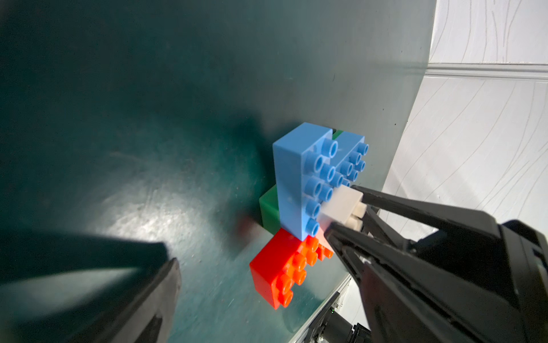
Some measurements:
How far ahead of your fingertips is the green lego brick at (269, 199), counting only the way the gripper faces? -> Around 5.1 cm
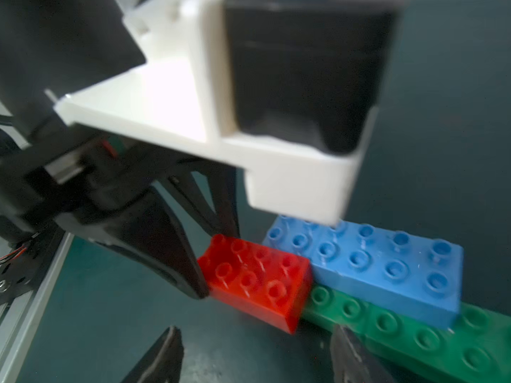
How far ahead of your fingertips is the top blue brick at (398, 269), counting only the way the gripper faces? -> Around 3.1 cm
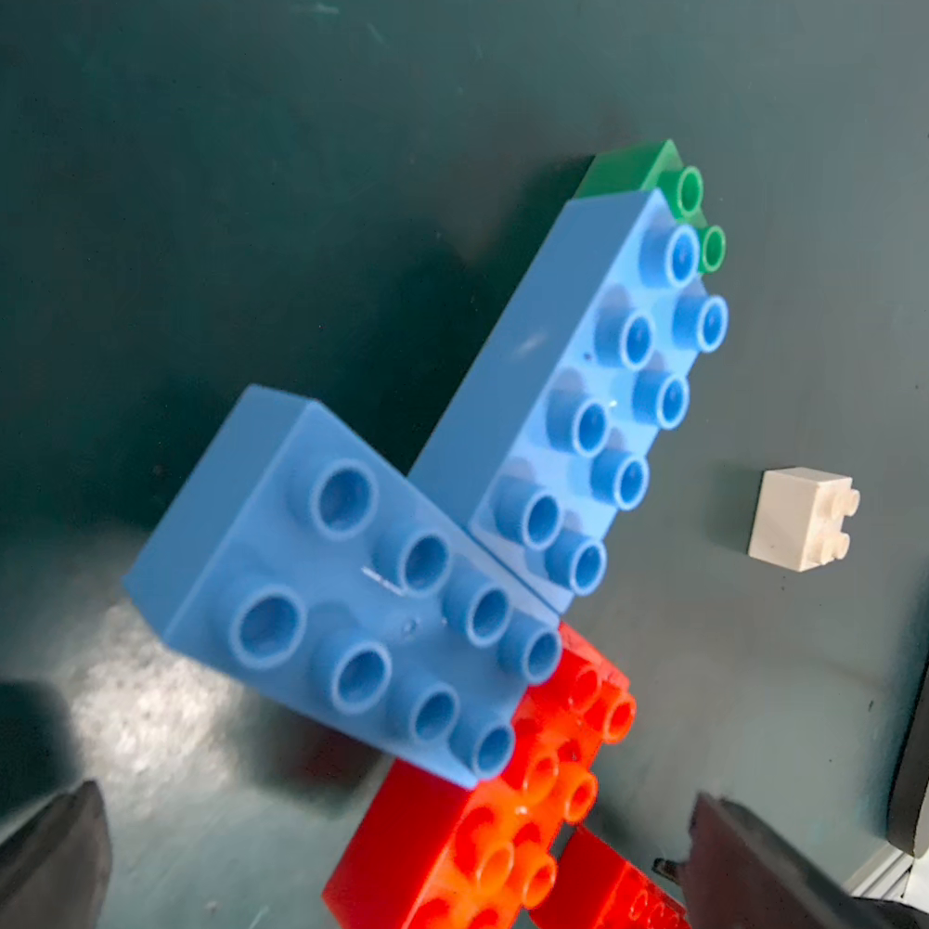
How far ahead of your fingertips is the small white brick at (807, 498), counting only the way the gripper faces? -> Around 13.4 cm
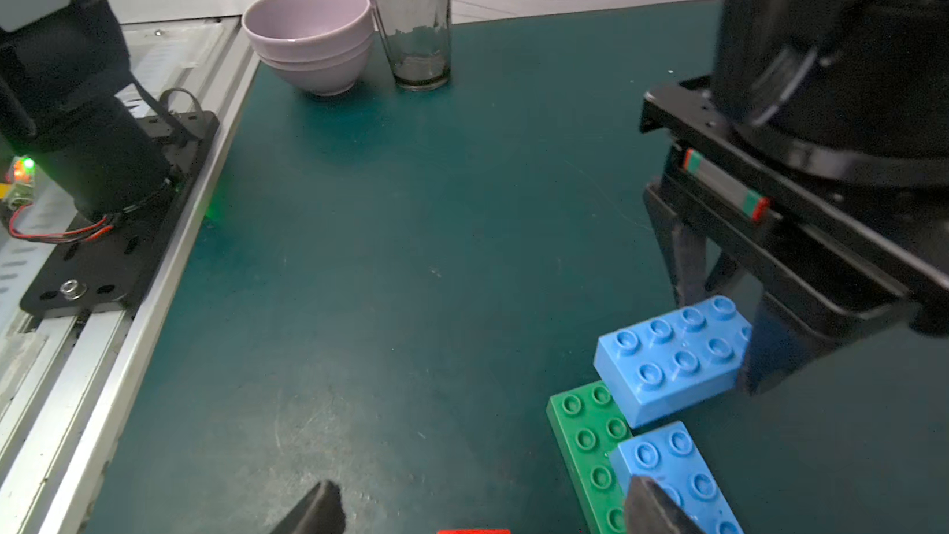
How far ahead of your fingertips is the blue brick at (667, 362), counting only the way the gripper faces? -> Around 7.4 cm
